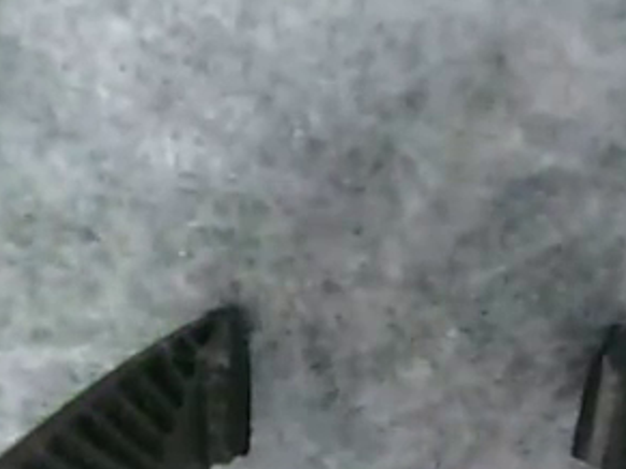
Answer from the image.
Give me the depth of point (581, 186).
About 11.4 cm.
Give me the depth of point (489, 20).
About 10.7 cm.
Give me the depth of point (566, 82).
About 11.0 cm.
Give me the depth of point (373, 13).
About 10.7 cm.
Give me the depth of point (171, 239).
About 11.5 cm.
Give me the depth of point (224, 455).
About 11.1 cm.
